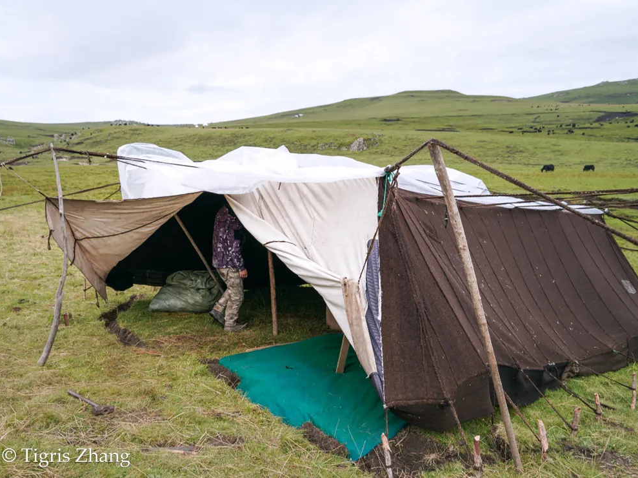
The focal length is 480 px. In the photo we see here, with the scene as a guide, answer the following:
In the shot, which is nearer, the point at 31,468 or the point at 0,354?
the point at 31,468

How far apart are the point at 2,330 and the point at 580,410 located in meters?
6.77

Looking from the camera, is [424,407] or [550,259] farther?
[550,259]

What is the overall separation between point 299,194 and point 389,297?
176cm

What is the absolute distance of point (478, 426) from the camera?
4112 millimetres

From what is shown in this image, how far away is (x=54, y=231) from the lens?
227 inches

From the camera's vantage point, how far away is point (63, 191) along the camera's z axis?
21789 millimetres

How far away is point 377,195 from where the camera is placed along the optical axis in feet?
15.0

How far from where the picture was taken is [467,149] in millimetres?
42594

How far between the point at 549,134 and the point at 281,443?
55280 millimetres

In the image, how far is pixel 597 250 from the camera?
6772mm

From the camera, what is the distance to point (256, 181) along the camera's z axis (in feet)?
16.7

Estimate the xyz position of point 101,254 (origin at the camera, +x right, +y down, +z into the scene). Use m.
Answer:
(-2.75, 0.19, 6.05)

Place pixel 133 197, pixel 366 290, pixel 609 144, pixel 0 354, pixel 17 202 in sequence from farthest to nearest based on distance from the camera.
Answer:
pixel 609 144, pixel 17 202, pixel 133 197, pixel 0 354, pixel 366 290

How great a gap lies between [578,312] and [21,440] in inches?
228

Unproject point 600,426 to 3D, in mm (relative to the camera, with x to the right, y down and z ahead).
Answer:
(2452, 1630, 4172)

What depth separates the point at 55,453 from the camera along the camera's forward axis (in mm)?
3524

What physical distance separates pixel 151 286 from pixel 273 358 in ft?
14.3

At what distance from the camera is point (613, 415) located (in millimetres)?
4384

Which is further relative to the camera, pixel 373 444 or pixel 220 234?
pixel 220 234

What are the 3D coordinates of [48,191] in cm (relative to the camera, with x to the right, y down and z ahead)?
(-1205, -211, 2127)

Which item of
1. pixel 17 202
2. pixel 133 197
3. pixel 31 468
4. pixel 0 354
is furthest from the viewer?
pixel 17 202

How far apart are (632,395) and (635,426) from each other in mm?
464
